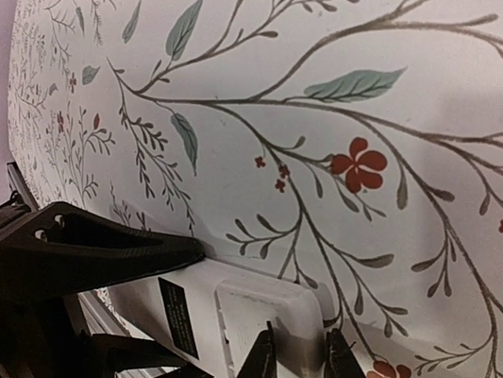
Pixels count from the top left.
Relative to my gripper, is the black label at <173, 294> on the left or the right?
left
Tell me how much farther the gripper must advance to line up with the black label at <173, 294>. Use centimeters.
2.4 centimeters
